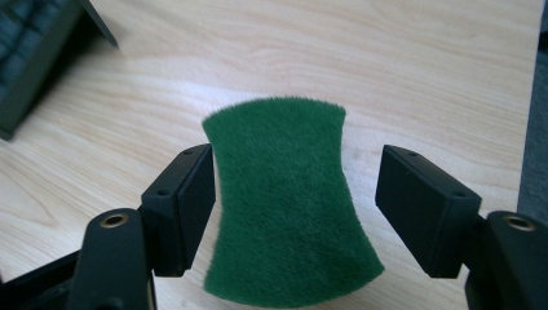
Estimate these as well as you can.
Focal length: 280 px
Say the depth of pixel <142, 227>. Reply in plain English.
6.5cm, roughly.

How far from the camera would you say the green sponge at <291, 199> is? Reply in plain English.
Somewhere near 13.4cm.

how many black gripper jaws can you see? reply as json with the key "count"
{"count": 2}

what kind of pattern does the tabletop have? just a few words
light wood grain

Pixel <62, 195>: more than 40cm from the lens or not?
No

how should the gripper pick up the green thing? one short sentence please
close the jaws gently on its narrower middle, since it looks soft.

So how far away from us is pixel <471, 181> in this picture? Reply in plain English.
It's roughly 16.1cm from the lens.

